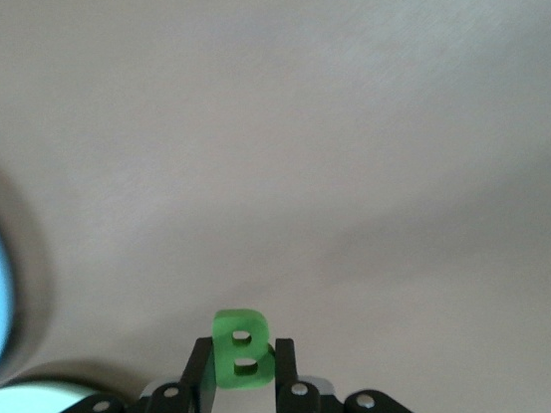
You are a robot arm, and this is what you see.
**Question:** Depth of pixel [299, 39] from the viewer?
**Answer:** 21.5 centimetres.

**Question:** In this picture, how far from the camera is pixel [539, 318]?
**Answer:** 23.1 centimetres.

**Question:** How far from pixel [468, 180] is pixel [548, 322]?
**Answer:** 10.2 centimetres.

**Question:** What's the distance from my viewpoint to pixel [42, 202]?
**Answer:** 24.6 centimetres.

